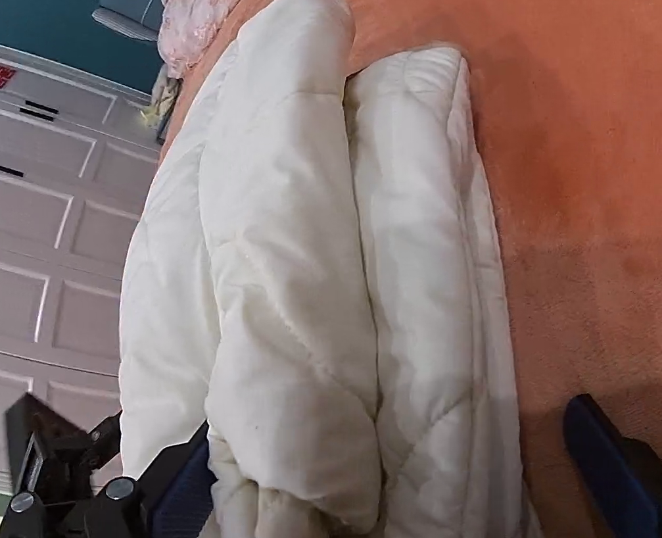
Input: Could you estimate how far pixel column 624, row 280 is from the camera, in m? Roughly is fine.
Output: 0.09 m
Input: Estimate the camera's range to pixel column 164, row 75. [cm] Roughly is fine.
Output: 170 cm
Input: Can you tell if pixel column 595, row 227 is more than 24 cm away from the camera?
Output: nope
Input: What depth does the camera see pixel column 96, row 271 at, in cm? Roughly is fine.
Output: 145 cm
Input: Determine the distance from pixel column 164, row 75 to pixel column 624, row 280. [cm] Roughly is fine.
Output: 208 cm
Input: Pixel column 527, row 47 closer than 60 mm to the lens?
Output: nope
